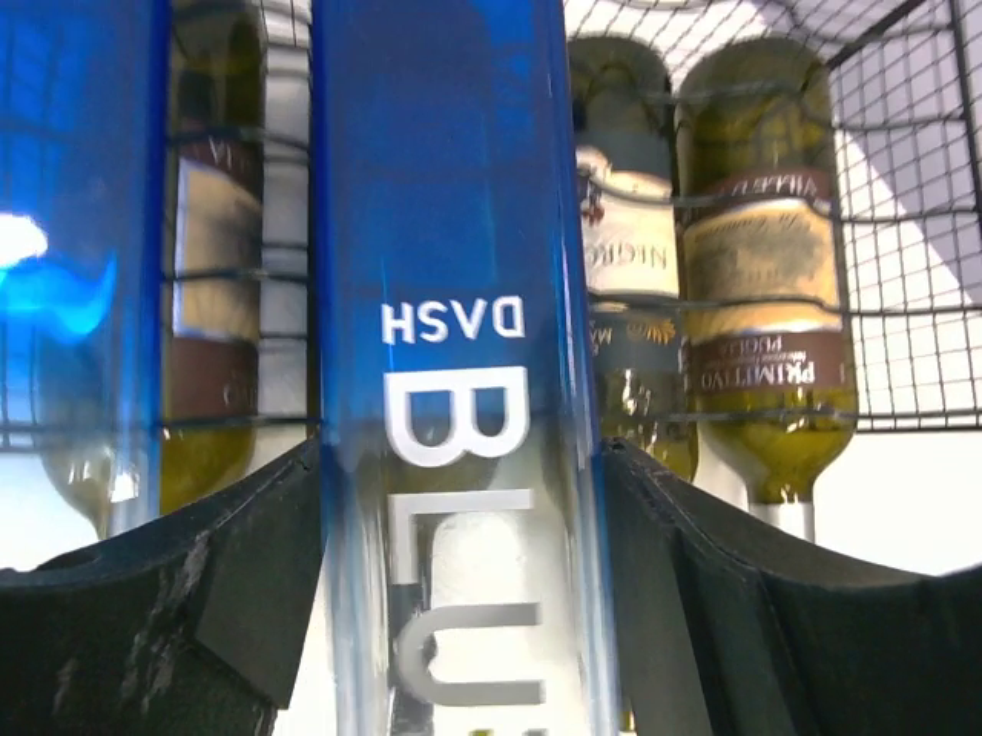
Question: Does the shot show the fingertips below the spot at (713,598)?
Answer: no

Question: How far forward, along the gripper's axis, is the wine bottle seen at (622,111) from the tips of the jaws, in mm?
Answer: roughly 162 millimeters

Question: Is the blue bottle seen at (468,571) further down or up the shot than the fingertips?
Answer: down

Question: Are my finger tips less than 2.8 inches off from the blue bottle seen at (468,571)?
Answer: yes

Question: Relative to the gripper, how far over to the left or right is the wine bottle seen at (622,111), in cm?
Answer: right by 5.9 centimeters

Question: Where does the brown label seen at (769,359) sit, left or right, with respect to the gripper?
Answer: right

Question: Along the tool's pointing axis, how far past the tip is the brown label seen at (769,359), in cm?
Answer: roughly 9.4 centimeters

